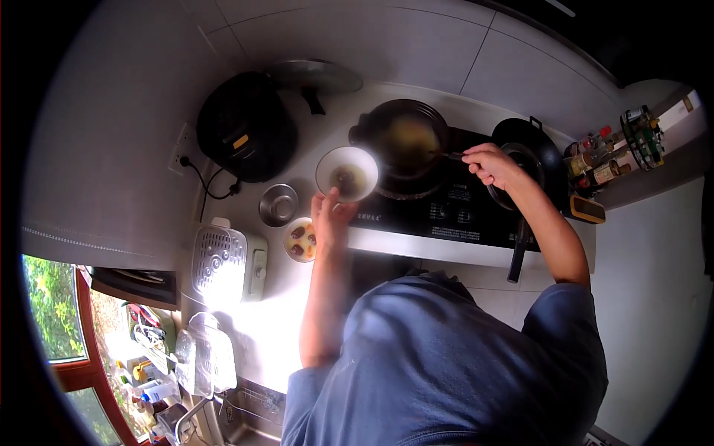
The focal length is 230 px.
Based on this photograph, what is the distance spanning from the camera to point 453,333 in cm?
25.3

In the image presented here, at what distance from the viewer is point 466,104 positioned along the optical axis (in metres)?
0.712

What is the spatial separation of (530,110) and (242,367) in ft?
5.302

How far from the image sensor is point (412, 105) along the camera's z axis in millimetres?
546

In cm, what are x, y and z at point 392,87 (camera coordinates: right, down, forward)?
(6.6, -46.5, 69.6)

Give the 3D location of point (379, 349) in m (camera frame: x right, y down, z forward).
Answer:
(0.008, 0.172, 0.275)

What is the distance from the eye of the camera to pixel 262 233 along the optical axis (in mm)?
671

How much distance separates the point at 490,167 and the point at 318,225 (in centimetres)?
33.8

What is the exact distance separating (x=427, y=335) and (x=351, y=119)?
0.735 meters

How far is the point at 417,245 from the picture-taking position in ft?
2.160

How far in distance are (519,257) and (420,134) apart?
0.412m

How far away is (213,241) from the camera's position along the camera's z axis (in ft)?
1.885

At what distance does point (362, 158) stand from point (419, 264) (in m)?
1.142

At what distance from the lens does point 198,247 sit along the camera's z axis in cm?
57.1

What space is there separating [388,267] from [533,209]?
3.406ft

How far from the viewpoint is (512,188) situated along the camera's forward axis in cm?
35.6

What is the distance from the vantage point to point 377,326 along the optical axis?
355 millimetres

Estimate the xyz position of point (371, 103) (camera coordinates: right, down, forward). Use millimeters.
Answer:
(-8, -413, 726)
